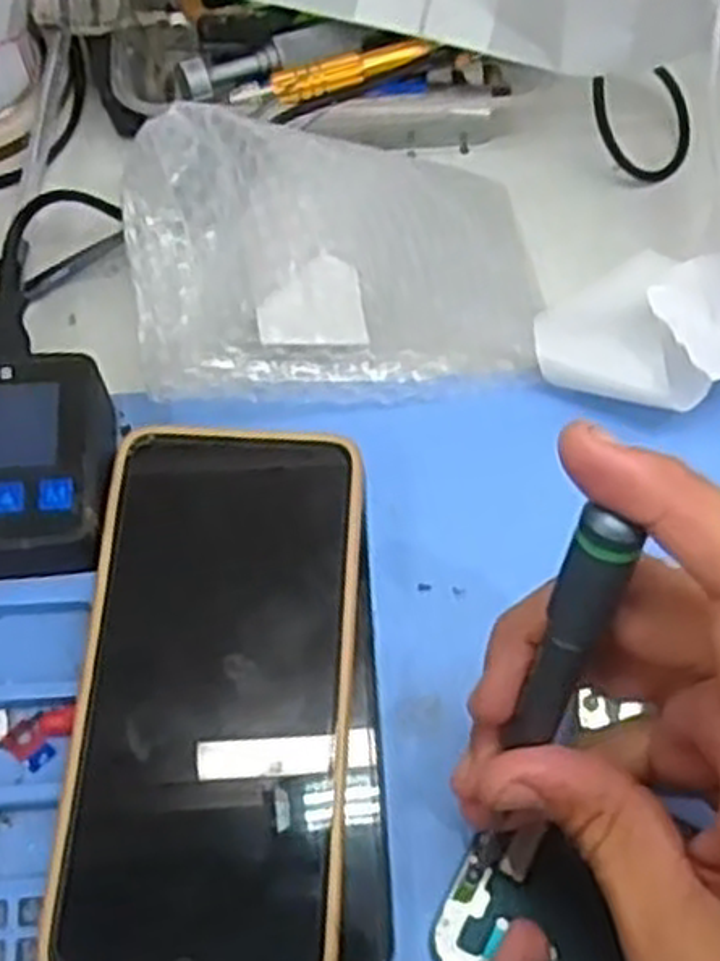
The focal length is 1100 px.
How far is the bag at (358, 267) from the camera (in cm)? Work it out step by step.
Endpoints: (127, 259), (531, 259)
Actual span: about 13.9 cm
Span in pixels = 531 - 127 = 404 px
Depth = focal length * actual span / span in pixels = 1100 * 13.9 / 404 = 37.8 cm
